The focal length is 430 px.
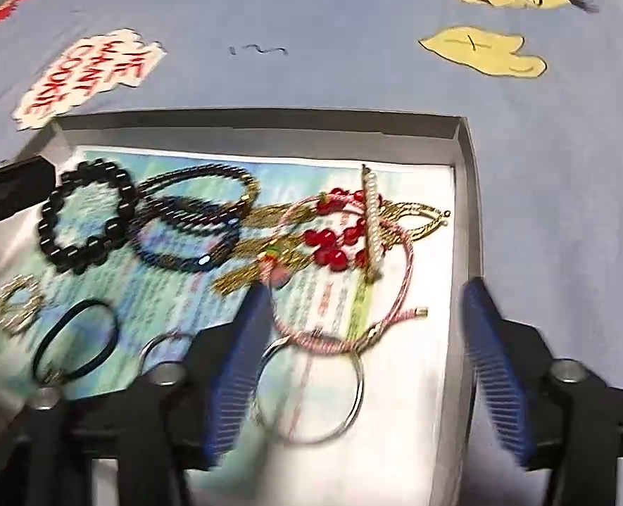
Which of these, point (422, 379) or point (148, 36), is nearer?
point (422, 379)

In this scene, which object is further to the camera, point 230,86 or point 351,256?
point 230,86

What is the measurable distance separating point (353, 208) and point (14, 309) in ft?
0.697

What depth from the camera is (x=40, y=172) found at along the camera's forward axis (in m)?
0.153

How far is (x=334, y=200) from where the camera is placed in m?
0.220

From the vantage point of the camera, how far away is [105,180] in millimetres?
263

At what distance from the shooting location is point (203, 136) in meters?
0.251

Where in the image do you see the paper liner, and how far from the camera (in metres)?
[411, 428], 0.155 metres

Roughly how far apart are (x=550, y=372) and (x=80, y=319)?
0.218 metres

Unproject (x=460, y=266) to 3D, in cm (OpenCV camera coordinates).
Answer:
(6.5, 0.7, 18.2)

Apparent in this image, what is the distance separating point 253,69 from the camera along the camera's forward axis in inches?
12.31

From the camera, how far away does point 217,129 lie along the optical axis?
0.245m

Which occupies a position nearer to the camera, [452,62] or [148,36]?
[452,62]

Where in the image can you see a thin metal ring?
[309, 390]

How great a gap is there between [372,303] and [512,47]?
24.5cm

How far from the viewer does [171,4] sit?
41.8 cm

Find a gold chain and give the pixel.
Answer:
(411,217)

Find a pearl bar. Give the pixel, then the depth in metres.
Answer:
(371, 217), 0.206 metres

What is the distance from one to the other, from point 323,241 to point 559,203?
125mm

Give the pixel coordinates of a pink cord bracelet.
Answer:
(368,285)

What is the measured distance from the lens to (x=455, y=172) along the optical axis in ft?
0.708

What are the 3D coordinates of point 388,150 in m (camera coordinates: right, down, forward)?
(0.041, -0.055, 0.224)
